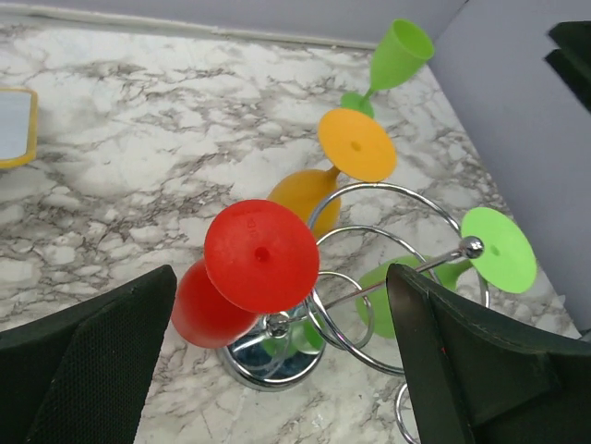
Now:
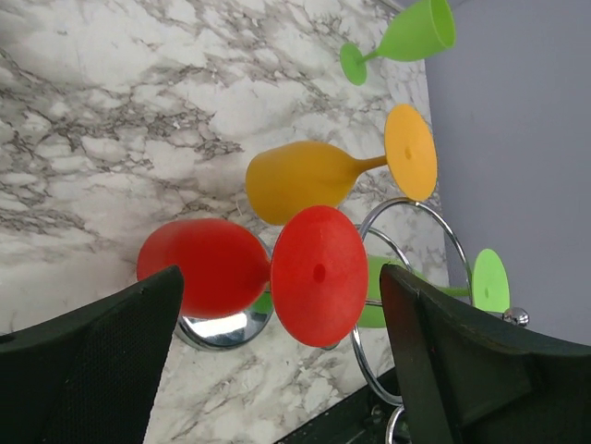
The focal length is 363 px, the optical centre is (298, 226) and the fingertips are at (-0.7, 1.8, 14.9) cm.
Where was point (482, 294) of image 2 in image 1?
[488, 253]
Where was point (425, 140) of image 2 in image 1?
[374, 130]
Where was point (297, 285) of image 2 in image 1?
[241, 268]
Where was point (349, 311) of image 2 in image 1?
[298, 281]
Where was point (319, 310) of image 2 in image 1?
[265, 283]
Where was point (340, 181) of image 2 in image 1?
[318, 194]
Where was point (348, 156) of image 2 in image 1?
[320, 171]
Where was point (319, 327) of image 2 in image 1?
[270, 298]
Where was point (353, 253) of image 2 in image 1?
[292, 234]
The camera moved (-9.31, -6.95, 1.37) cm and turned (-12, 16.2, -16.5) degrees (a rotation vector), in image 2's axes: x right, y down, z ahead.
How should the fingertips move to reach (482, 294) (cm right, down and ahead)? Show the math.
Match in image 1: (488, 253)
Lens distortion: small
Corrected for the turn = (488, 253) rotated by (12, -16.2, 16.5) degrees = (368, 212)
Disparity in x = 368 − 482 = -114 px
Pixels from centre = 368 − 298 = 70 px
Depth = (focal length × move right − pixels from centre × move ahead) / disparity = (363 × (-9.31) − 70 × 1.37) / (-114) = (-3379.53 − 95.9) / (-114) = -3475.43 / (-114) = 30.5 cm
Right of the camera = (x − centre x) × depth / focal length = (482 − 298) × 30.5 / 363 = 15.5 cm
Down from the camera = (y − centre y) × depth / focal length = (294 − 226) × 30.5 / 363 = 5.7 cm
From the fingertips = (right, down, depth) − fingertips = (15.5, 5.7, 30.5) − (-0.7, 1.8, 14.9) = (16.2, 3.9, 15.6) cm
If I closed now, would that point be between the fingertips? no
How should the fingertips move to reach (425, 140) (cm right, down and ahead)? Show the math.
Match in image 1: (374, 130)
Lens distortion: small
Corrected for the turn = (374, 130) rotated by (12, -16.2, 16.5) degrees = (310, 60)
Disparity in x = 310 − 425 = -115 px
Pixels from centre = 310 − 298 = 12 px
Depth = (focal length × move right − pixels from centre × move ahead) / disparity = (363 × (-9.31) − 12 × 1.37) / (-115) = (-3379.53 − 16.44) / (-115) = -3395.97 / (-115) = 29.5 cm
Right of the camera = (x − centre x) × depth / focal length = (425 − 298) × 29.5 / 363 = 10.3 cm
Down from the camera = (y − centre y) × depth / focal length = (140 − 226) × 29.5 / 363 = -7.0 cm
From the fingertips = (right, down, depth) − fingertips = (10.3, -7.0, 29.5) − (-0.7, 1.8, 14.9) = (11.0, -8.8, 14.6) cm
If I closed now, would that point be between the fingertips? no
